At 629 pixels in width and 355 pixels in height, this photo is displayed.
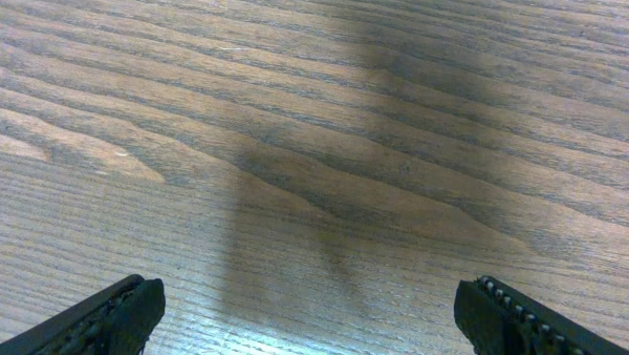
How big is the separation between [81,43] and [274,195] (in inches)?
4.94

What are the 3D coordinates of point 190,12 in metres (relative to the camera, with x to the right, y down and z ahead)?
(-0.062, -0.082, 0.167)

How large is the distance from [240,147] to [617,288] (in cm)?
16.8

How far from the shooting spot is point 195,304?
146mm

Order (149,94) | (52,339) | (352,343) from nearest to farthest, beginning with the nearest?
1. (52,339)
2. (352,343)
3. (149,94)

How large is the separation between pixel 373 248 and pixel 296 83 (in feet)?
0.27

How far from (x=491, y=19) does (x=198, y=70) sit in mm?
140

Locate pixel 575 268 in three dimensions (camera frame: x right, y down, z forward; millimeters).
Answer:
(107, 37, 140)

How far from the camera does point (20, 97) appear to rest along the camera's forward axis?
0.17 metres

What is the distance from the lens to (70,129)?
16.1cm

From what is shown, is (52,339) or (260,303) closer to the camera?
(52,339)

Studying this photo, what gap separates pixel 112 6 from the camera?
0.17 meters

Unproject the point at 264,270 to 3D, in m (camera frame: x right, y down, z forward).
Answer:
(-0.021, 0.040, 0.147)

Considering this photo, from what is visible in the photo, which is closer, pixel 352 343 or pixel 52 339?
pixel 52 339

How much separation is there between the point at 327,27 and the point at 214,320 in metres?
0.14

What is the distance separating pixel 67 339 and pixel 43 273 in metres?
0.12

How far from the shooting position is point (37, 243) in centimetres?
15.4

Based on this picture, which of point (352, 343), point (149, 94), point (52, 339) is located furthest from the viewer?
point (149, 94)

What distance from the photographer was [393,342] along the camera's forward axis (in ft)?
0.46

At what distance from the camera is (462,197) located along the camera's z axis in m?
0.15

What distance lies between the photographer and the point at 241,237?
0.15m

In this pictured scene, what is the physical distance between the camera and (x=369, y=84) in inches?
6.15
